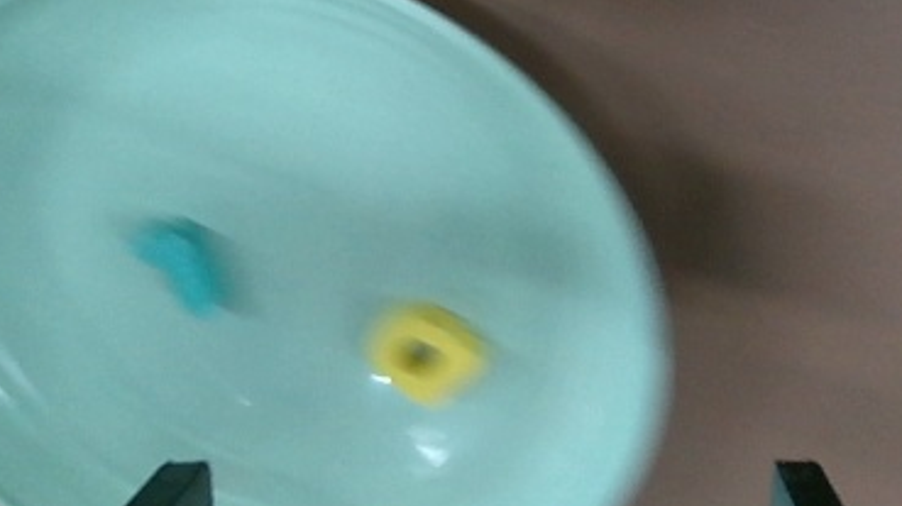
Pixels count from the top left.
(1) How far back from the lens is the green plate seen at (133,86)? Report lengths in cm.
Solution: I'd estimate 22.4 cm.
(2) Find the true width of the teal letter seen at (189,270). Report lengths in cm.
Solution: Close to 1.4 cm.
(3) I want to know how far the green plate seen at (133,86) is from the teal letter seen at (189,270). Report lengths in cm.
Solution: That's roughly 4.9 cm.
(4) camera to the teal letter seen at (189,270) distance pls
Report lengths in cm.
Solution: I'd say 23.8 cm.
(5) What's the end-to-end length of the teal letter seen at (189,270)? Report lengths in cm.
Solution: I'd guess 2.8 cm.
